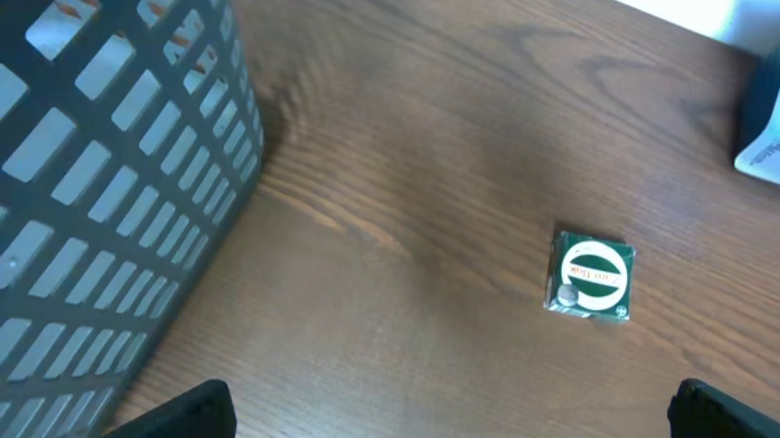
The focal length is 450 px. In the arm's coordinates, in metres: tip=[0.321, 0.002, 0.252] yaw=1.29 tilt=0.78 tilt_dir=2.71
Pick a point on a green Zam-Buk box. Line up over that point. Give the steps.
Green Zam-Buk box: at (591, 262)
Going straight down, the gripper lands at: (396, 397)
Offset right in the picture ≈ 0.152 m
Offset up in the picture ≈ 0.105 m
Picture right, in the arm's axes = (cos(yaw), sin(yaw)) = (cos(1.29), sin(1.29)) = (0.277, 0.961)
Picture up, in the arm's axes = (-sin(yaw), cos(yaw)) = (-0.961, 0.277)
Move = offset right × picture right + offset up × picture up = 0.152 × (0.277, 0.961) + 0.105 × (-0.961, 0.277) = (-0.059, 0.175) m
Goal = tip + move = (0.321, 0.002) + (-0.059, 0.175) = (0.262, 0.177) m
Length of the move = √((-0.059)² + 0.175²) = 0.185 m
Lined up already (within 0.02 m)? 0.185 ≥ 0.02, so no
